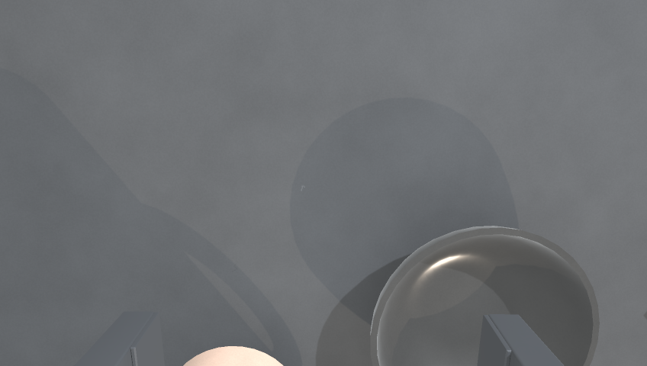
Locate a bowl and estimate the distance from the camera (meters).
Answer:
[478, 287], 0.217 meters

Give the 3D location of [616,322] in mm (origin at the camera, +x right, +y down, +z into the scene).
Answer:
(160, 76, 229)

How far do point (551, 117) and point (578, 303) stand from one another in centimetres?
9.0

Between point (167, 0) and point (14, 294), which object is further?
point (14, 294)

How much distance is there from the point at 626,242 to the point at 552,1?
0.13 m

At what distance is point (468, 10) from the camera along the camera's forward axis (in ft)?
0.64

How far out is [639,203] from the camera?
217 mm

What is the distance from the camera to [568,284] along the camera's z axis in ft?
0.65

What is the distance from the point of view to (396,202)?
0.690 feet

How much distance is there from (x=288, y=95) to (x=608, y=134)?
159 mm

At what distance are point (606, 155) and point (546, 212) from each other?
41 mm

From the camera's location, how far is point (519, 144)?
0.681ft

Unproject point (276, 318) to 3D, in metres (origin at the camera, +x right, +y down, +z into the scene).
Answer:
(-0.025, 0.071, 0.220)

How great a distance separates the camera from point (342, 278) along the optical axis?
0.22 m

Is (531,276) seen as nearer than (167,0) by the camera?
No

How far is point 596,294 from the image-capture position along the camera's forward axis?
8.88 inches

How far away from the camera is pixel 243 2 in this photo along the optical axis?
0.620 feet

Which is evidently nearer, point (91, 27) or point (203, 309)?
point (91, 27)
